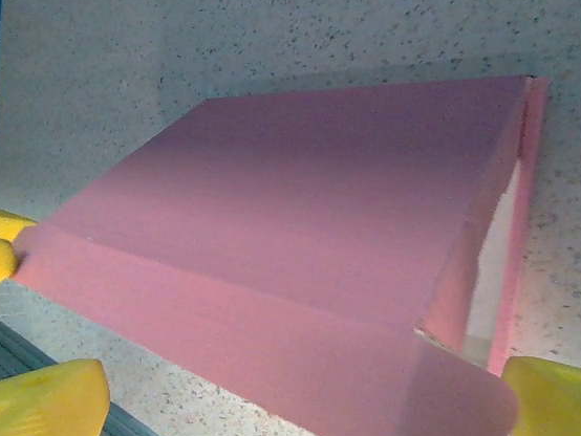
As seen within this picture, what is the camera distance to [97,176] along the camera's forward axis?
0.411 meters

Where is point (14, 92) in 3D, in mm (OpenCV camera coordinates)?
(-366, -166, 547)

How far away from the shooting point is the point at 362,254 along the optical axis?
4.54 inches

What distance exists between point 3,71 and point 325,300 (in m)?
0.658

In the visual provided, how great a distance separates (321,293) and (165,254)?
0.206 ft

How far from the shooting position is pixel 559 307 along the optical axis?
0.575ft

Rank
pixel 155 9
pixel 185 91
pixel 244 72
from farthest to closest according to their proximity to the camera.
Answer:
pixel 155 9
pixel 185 91
pixel 244 72

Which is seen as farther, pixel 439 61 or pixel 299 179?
pixel 439 61

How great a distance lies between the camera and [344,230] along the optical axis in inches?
4.97

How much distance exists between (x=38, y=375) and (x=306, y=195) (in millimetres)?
96

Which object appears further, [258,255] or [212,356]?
[258,255]

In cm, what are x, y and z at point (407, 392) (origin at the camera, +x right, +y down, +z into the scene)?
(2.4, 3.6, 8.2)

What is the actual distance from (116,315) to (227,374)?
51mm

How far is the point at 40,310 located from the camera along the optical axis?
0.479 metres

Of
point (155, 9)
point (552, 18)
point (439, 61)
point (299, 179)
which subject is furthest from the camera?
point (155, 9)

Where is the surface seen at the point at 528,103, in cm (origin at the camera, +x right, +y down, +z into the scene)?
(10.6, -5.1, 18.1)

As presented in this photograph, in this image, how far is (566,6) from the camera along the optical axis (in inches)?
7.04

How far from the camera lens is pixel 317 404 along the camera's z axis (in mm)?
87

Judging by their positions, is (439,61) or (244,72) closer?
(439,61)

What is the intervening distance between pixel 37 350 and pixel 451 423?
538 millimetres

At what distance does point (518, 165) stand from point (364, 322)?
0.135 meters

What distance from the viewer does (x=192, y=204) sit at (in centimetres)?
16.6

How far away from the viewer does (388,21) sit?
0.229 metres
